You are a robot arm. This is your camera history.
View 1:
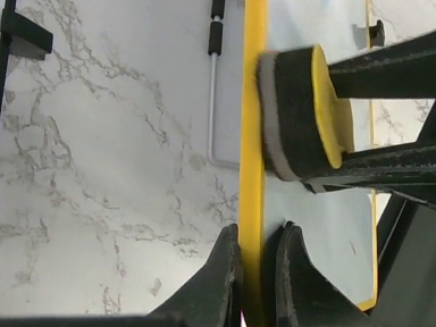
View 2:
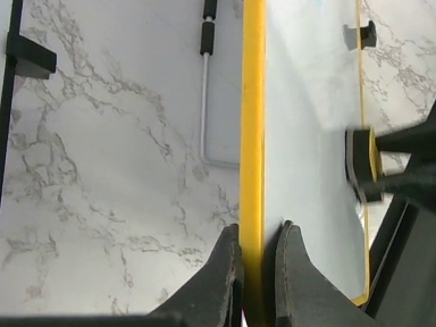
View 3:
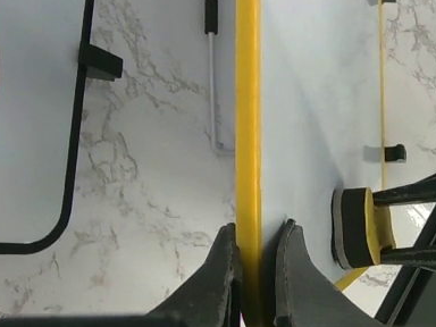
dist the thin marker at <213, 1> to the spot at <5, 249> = 22.6 cm
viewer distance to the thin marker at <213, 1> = 34.5 cm
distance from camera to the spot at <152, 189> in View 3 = 31.5 cm
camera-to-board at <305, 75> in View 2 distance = 19.4 cm
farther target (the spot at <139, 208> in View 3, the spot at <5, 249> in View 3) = the spot at <139, 208> in View 3
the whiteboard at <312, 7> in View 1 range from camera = 19.2 cm
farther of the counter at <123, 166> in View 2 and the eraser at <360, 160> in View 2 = the counter
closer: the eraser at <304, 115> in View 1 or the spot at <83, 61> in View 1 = the eraser at <304, 115> in View 1
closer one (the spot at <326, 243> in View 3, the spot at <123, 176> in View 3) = the spot at <326, 243> in View 3
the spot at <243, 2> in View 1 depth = 38.0 cm
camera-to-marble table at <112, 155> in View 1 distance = 30.4 cm
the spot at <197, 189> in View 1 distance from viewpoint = 32.6 cm
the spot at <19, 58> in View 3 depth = 23.9 cm
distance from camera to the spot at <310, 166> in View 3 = 17.5 cm
